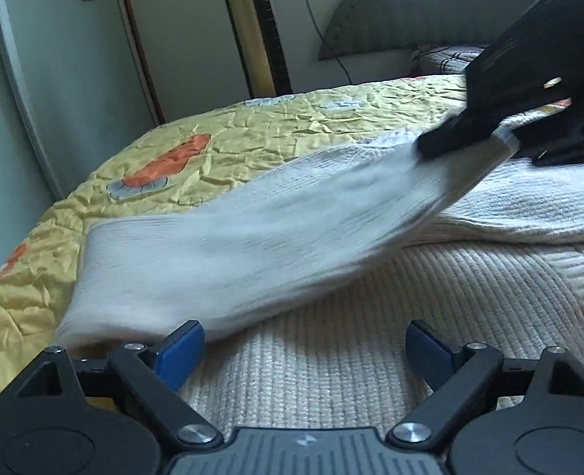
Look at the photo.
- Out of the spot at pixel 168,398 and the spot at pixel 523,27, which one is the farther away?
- the spot at pixel 523,27
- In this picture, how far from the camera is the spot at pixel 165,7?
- 49.6 inches
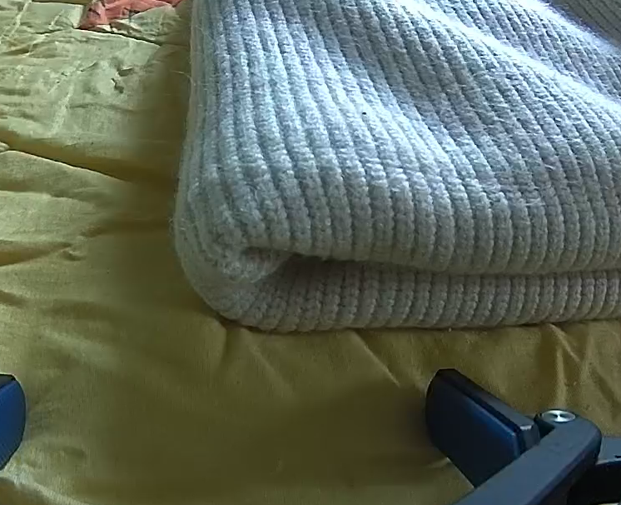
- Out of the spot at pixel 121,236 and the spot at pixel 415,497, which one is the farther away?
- the spot at pixel 121,236
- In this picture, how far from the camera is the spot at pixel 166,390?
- 5.8 inches
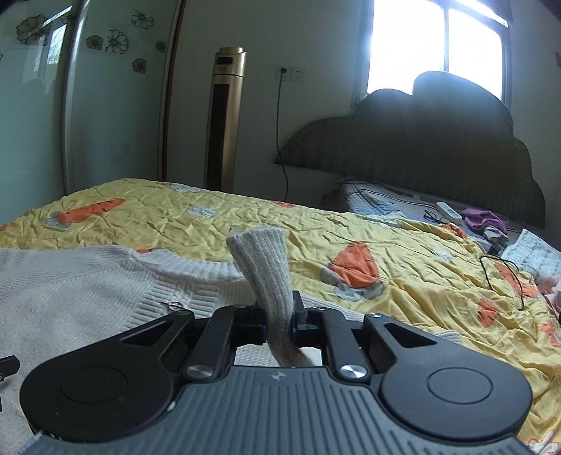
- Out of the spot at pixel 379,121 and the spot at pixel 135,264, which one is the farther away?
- the spot at pixel 379,121
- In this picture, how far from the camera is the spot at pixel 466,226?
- 35.8 inches
